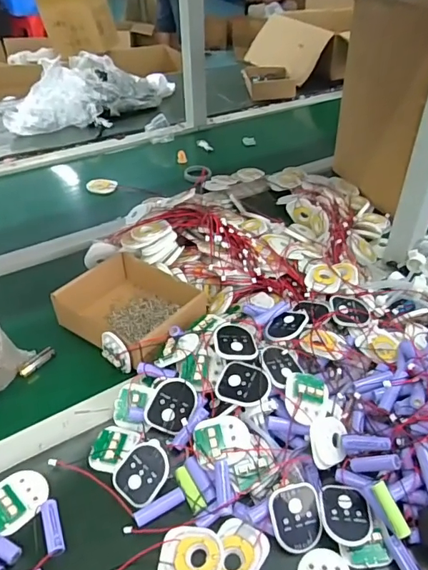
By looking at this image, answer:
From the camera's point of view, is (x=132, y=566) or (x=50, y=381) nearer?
(x=132, y=566)

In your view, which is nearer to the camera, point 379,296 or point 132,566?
point 132,566

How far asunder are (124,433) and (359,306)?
0.340m

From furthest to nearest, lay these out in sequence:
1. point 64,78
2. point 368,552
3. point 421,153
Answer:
point 64,78 → point 421,153 → point 368,552

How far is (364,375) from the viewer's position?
1.730 feet

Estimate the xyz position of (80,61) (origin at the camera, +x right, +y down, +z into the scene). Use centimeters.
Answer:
(-34.5, -58.5, 126.4)

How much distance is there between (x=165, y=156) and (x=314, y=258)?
0.619m

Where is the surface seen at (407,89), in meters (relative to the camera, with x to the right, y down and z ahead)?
(0.300, -0.301, 0.703)

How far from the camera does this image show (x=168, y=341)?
0.573m

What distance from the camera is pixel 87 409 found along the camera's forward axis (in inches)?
21.36

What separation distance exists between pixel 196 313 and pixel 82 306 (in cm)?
16.1

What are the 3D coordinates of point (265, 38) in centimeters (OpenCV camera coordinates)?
(16.9, -79.1, 150.7)

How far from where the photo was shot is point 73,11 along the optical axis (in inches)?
76.24

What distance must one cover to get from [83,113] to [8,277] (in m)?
0.616

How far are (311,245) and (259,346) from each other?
0.251 m

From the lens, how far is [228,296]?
639 mm

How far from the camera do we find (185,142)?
117.4 centimetres

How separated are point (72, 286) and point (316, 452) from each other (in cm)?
38.1

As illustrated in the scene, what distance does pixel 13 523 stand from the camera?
0.442 meters

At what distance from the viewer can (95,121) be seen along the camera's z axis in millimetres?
1170

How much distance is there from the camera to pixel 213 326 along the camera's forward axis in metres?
0.588

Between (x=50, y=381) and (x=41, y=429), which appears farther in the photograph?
(x=50, y=381)

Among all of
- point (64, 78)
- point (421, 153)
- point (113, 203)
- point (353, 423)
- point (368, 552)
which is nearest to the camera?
point (368, 552)
